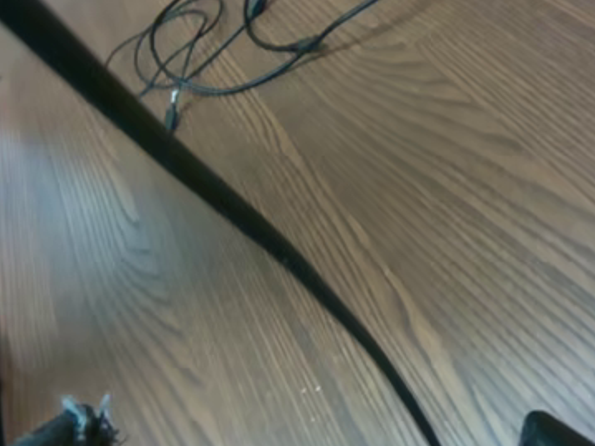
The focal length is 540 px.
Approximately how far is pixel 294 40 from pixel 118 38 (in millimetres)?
290

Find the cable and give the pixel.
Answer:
(292,267)

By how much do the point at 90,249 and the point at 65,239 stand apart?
0.046m

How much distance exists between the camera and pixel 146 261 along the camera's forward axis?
0.490 m

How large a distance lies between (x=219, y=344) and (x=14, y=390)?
235 millimetres

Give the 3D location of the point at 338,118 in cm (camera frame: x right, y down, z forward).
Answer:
(3.5, -8.6, 44.7)

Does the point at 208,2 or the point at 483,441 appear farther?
the point at 208,2

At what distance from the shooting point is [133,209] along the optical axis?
0.532 meters

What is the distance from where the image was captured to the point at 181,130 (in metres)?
0.547

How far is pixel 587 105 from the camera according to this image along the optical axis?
1.126 feet

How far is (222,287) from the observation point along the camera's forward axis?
431 mm

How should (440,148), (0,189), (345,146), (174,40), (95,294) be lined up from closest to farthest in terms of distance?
1. (440,148)
2. (345,146)
3. (95,294)
4. (174,40)
5. (0,189)

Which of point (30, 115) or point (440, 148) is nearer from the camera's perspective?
point (440, 148)

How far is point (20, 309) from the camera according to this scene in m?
0.553

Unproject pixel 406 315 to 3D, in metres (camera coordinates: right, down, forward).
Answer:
(0.071, 0.060, 0.343)

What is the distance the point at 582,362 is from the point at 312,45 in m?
0.353

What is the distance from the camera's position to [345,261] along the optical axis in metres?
0.384

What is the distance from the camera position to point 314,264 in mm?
397
